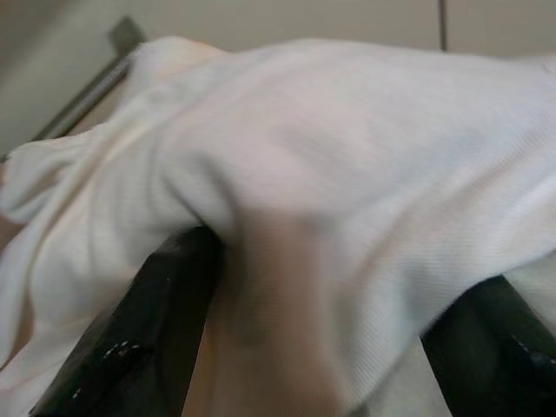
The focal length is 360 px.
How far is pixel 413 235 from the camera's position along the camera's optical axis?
0.072m

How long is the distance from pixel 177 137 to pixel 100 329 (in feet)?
0.167

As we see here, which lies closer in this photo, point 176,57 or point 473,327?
point 473,327

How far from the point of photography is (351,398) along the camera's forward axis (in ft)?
0.231

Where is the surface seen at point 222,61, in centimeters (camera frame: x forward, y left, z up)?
(11.3, 1.9, 4.8)

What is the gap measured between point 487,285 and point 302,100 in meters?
0.056

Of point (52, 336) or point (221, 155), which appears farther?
point (52, 336)

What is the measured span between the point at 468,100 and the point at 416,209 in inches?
1.09

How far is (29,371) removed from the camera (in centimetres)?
11.4

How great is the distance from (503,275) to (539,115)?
0.117ft

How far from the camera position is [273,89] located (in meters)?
0.089

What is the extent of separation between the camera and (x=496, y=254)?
0.223ft

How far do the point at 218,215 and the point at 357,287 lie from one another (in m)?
0.036

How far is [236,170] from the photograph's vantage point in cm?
7.9

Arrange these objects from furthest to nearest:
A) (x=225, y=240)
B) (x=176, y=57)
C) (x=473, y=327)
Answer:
1. (x=176, y=57)
2. (x=225, y=240)
3. (x=473, y=327)

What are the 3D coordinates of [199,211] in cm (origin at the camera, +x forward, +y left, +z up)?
(8.6, 2.0, -0.1)

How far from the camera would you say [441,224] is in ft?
0.234

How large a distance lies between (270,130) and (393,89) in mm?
30

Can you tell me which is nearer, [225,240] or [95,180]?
[225,240]

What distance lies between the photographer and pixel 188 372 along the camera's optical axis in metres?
0.074

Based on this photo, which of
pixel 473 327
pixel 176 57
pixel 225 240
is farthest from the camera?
pixel 176 57

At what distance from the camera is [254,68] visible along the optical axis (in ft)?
0.323

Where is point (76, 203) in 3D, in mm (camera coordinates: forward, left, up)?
(117, 69, 2)
